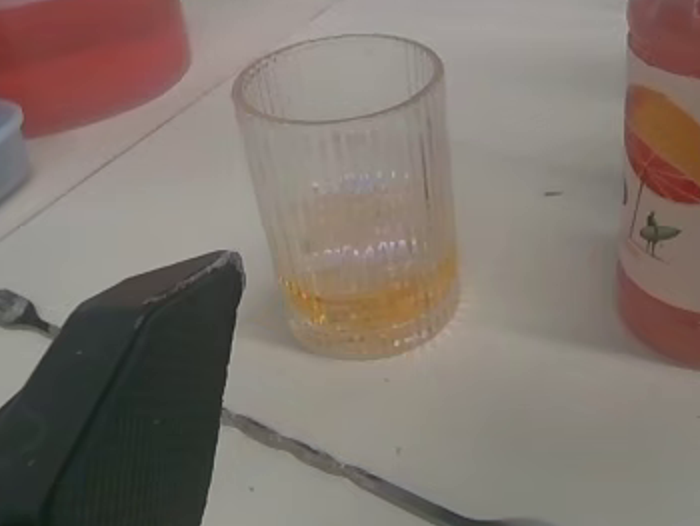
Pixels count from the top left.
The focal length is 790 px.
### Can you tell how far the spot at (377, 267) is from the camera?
approximately 263 mm

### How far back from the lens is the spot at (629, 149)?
approximately 234 mm

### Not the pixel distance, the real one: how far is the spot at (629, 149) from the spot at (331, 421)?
approximately 128 mm

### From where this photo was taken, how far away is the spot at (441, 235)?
approximately 271 mm

